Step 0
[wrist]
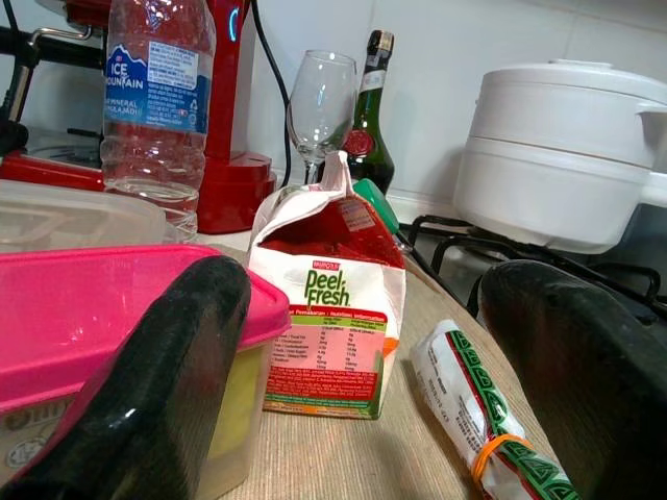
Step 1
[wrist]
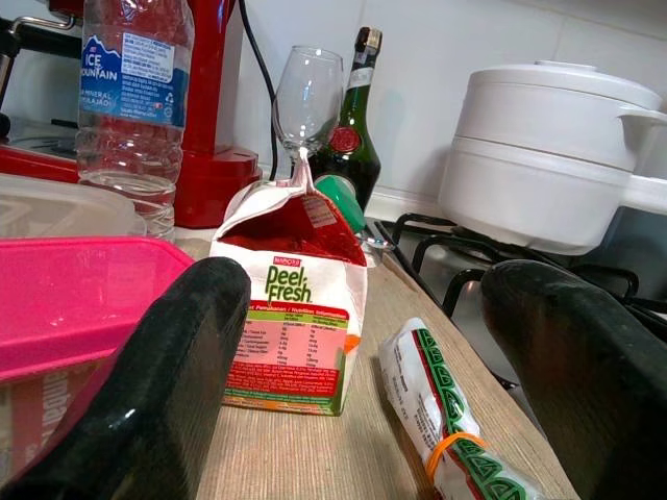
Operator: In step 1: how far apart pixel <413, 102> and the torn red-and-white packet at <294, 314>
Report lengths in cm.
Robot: 49.3 centimetres.
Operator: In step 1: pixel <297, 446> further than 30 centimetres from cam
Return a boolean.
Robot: False
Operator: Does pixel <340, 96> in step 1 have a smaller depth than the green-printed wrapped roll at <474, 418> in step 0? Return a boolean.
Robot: False
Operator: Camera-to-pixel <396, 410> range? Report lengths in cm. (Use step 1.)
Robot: 17.3 centimetres.
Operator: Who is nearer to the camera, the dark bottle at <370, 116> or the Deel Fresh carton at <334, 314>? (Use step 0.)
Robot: The Deel Fresh carton.
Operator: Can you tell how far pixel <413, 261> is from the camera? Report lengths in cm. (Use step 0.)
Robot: 37.8 centimetres.
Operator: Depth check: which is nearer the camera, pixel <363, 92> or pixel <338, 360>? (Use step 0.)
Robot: Pixel <338, 360>.
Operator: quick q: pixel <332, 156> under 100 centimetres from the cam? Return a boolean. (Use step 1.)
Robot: True
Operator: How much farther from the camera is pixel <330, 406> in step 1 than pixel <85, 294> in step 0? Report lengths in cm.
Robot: 5.8 centimetres.
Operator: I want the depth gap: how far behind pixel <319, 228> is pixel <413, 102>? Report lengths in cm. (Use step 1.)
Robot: 41.5 centimetres.
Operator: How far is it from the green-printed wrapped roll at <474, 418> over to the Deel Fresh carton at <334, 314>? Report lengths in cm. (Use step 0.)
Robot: 6.4 centimetres.
